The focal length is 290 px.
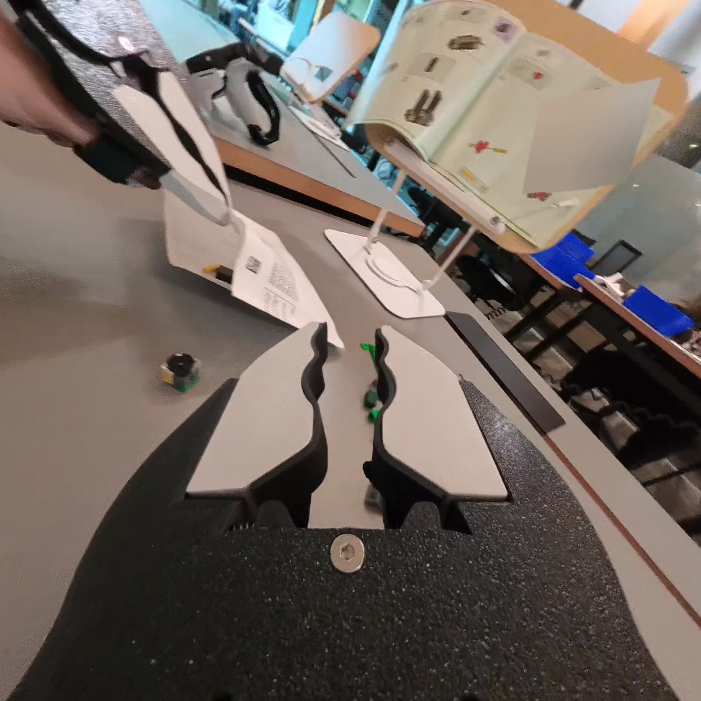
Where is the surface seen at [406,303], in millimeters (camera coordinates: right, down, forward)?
(90, -77, 478)

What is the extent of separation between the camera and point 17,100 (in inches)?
6.28

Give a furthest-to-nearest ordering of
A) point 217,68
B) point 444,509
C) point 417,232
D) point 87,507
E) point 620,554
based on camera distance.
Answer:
1. point 417,232
2. point 217,68
3. point 620,554
4. point 87,507
5. point 444,509

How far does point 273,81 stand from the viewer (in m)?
1.255

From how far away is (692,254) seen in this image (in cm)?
256.7

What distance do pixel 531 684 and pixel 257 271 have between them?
27.1 centimetres

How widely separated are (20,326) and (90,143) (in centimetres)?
12.0

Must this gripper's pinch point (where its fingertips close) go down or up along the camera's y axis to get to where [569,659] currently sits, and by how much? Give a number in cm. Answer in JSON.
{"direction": "down", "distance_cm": 5.1}

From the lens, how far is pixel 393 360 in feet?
0.337

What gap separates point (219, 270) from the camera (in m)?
0.278

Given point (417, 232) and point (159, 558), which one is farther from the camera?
point (417, 232)

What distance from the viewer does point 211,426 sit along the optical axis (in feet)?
0.252

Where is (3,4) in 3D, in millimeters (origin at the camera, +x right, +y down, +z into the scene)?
(-166, -166, 141)

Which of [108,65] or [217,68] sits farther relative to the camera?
[217,68]

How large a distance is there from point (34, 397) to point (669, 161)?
437.3 centimetres

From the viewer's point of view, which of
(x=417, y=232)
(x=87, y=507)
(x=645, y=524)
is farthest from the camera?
(x=417, y=232)

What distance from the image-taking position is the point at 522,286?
1623 mm

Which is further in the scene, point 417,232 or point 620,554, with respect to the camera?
point 417,232

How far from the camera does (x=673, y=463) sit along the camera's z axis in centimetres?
263.7

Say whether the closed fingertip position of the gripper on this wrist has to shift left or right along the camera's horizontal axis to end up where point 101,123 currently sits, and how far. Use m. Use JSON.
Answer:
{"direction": "left", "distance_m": 0.135}

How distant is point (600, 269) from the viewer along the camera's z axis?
2.098 m

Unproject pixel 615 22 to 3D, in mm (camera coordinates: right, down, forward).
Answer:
(2299, -2851, 2553)

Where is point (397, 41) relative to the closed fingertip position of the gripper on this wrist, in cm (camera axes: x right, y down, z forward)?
(6.5, -42.7, 27.2)

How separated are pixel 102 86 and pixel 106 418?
178 mm

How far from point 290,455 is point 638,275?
396.7 centimetres

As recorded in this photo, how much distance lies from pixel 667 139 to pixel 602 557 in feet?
14.443

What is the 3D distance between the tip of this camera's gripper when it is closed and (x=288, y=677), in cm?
11.8
